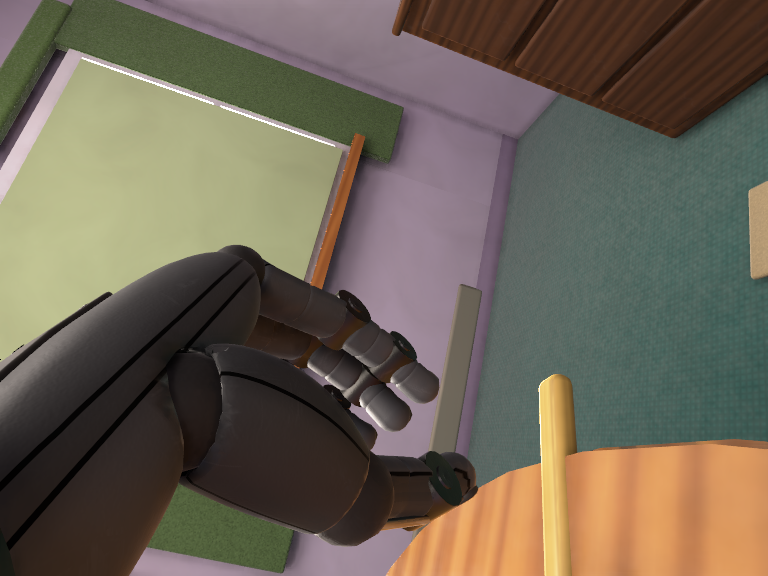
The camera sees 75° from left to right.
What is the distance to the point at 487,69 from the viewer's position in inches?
90.02

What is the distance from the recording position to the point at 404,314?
224.7 centimetres

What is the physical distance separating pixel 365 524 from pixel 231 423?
0.115ft

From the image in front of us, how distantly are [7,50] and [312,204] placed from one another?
1.45m

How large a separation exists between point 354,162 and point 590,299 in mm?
1206

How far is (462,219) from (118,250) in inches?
60.32

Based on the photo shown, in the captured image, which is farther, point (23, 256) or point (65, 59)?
point (65, 59)

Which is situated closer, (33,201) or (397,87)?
(33,201)

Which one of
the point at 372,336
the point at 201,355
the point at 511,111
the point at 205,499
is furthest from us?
the point at 511,111

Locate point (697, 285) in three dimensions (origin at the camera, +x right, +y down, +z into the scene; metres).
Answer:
(0.748, -0.006, 1.184)

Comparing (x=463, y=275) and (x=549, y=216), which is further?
(x=463, y=275)

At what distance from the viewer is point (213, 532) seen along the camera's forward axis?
1.76m

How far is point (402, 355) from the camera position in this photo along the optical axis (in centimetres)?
15.2

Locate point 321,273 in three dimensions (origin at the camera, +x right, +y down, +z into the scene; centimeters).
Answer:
(-26.2, -6.1, 207.7)

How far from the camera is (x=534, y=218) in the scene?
2185 millimetres

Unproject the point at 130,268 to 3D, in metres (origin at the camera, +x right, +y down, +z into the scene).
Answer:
(-0.986, -0.076, 1.931)

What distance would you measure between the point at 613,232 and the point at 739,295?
0.55 m

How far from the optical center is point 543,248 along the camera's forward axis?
6.616 feet

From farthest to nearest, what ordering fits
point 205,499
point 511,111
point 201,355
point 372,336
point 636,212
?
point 511,111 > point 205,499 > point 636,212 > point 372,336 > point 201,355

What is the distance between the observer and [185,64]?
224.3cm

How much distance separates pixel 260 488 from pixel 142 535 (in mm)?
20

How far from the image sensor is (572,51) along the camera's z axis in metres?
1.19

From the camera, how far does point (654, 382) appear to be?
1.23 m
